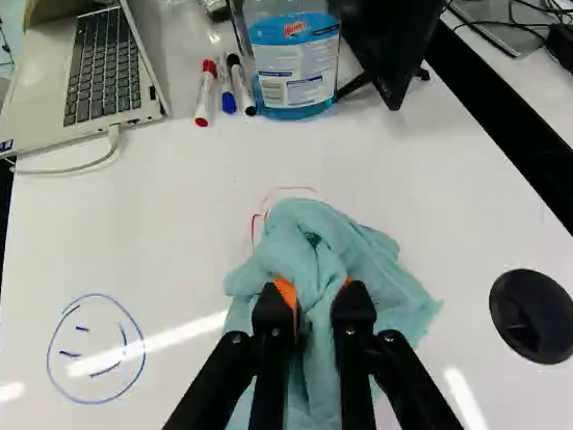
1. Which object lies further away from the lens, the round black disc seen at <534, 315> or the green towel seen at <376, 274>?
The round black disc.
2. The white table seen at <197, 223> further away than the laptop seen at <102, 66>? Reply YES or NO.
NO.
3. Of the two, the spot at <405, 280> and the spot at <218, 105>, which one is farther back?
The spot at <218, 105>.
